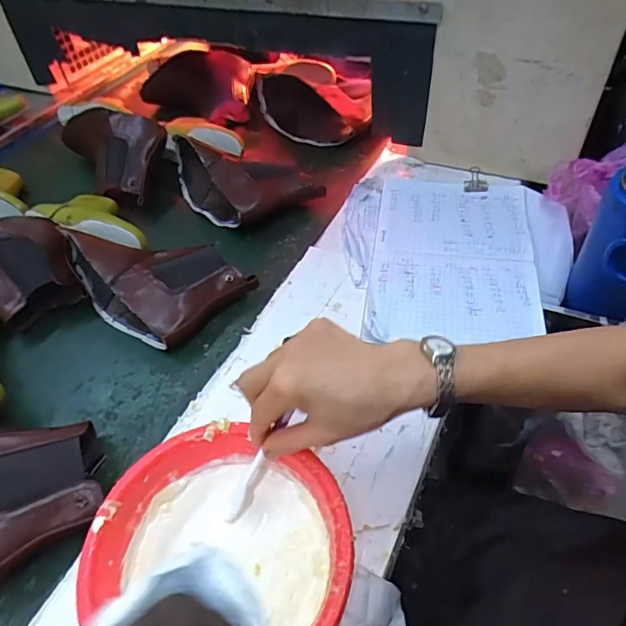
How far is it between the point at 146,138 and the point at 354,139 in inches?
14.19

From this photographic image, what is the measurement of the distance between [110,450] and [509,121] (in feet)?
2.265

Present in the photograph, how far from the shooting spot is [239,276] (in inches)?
24.69

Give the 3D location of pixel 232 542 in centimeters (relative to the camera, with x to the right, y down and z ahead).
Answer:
(-6.5, 18.6, 38.5)

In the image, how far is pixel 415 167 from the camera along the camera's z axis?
0.784m

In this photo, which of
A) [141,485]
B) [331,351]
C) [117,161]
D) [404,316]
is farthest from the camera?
[117,161]

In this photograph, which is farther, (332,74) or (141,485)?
(332,74)

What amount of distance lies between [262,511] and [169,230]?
19.96 inches

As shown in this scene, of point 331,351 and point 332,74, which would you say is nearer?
point 331,351

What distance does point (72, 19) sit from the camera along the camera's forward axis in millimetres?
937

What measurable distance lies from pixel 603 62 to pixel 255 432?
1.969ft

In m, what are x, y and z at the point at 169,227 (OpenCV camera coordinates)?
(-0.231, -0.139, 0.767)

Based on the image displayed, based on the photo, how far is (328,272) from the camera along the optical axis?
61.8cm

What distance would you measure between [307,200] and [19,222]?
0.412m

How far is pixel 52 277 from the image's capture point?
625mm

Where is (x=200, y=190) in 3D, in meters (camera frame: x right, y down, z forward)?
(-0.202, -0.219, 0.849)

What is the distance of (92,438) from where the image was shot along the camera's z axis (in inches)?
20.51

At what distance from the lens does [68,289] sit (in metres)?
0.631

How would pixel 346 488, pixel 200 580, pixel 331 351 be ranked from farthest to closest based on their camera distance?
pixel 346 488
pixel 331 351
pixel 200 580

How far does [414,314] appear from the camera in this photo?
0.558 meters

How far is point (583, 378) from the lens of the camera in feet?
1.151

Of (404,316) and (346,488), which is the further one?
(404,316)

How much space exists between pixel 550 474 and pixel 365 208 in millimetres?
449
